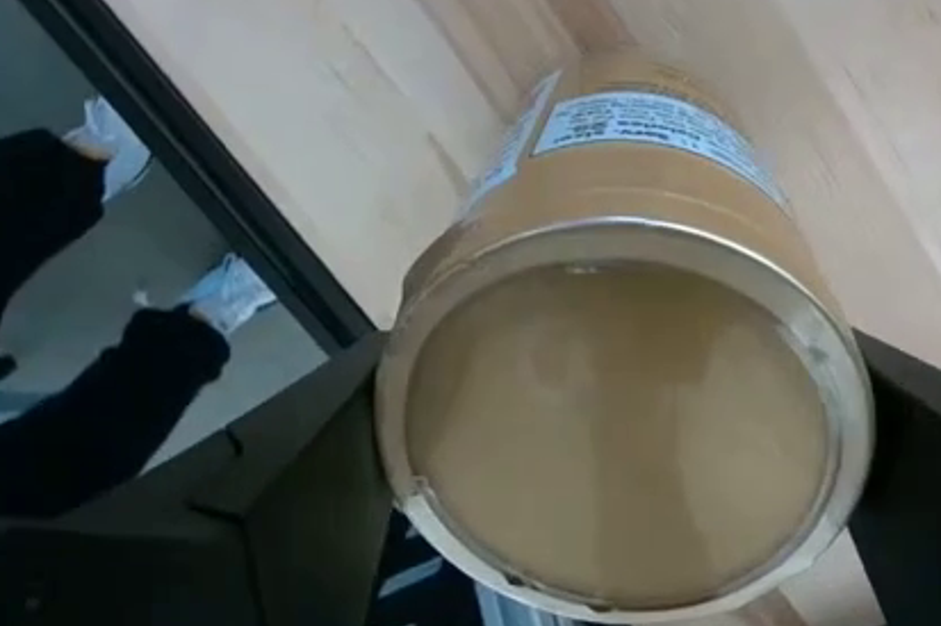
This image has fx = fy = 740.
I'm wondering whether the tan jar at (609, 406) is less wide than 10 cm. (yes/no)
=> Yes
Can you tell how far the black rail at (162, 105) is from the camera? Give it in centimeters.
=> 20.5 cm
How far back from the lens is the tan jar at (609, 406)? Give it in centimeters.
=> 8.7 cm
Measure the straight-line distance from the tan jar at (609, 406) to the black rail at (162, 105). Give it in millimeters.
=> 174 mm
